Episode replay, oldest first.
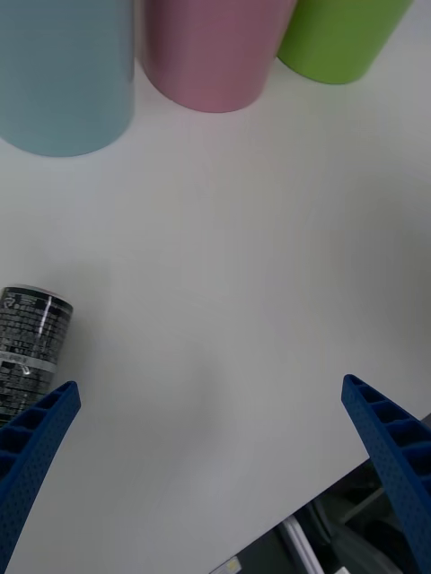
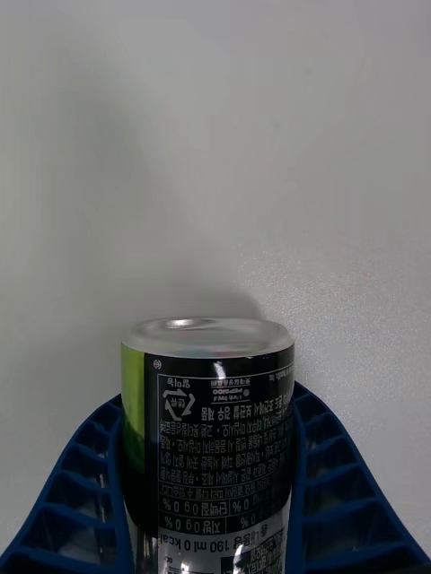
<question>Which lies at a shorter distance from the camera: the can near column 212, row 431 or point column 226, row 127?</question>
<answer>the can near column 212, row 431</answer>
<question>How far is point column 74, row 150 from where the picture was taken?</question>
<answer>5.4 in</answer>
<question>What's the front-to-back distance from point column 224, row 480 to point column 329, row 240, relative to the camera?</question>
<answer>1.3 in</answer>
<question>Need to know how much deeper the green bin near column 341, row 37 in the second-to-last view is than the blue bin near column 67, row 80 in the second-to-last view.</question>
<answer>4.6 in</answer>
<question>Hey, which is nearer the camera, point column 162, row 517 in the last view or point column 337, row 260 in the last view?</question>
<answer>point column 162, row 517 in the last view</answer>
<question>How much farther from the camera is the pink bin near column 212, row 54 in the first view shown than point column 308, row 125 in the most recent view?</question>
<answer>7.7 in</answer>
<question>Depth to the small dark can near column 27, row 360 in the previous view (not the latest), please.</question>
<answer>9.1 in</answer>
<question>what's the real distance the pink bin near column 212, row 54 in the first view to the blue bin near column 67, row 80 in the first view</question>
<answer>5.5 in</answer>
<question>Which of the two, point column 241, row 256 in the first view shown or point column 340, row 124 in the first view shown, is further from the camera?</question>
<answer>point column 340, row 124 in the first view shown</answer>
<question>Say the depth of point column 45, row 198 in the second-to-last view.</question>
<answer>12.5 in</answer>
